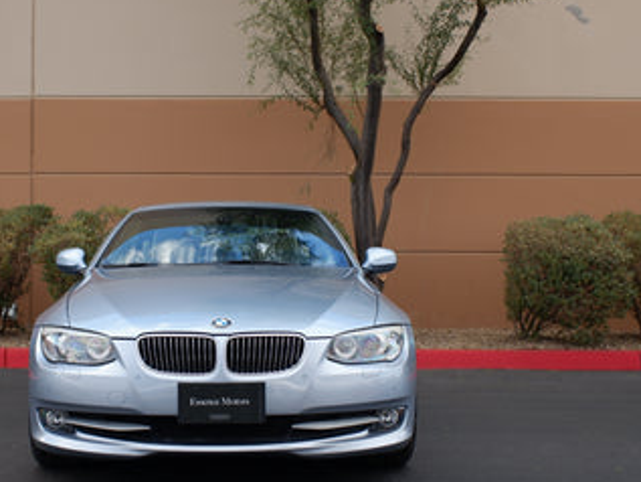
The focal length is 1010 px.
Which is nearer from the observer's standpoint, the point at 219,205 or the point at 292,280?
the point at 292,280

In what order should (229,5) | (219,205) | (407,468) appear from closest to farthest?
(407,468) → (219,205) → (229,5)

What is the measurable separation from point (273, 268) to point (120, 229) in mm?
1268

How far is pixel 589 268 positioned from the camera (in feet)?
34.7

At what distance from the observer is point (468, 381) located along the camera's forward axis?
357 inches

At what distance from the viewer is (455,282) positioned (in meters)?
12.8

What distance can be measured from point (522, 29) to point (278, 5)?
3.29 meters

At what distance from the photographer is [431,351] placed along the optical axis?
397 inches

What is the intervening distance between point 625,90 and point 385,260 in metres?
7.92

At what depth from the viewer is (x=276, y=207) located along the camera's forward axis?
689 centimetres

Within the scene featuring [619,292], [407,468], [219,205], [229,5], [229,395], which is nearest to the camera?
[229,395]

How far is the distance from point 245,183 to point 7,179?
3007 millimetres

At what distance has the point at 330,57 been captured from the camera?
1176cm

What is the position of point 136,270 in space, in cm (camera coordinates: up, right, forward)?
(-17, -108, 591)

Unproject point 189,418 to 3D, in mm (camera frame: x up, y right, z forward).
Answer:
(-804, -597, 4558)

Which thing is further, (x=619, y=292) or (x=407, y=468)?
(x=619, y=292)

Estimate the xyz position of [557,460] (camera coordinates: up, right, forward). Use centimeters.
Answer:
(-123, 132, 579)

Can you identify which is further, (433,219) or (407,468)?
(433,219)

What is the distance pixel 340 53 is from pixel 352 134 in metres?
0.96

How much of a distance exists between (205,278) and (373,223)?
20.5ft

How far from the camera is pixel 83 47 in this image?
12615 mm

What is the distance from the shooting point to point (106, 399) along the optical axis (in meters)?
4.63

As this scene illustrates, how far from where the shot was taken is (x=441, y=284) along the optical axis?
12.8m
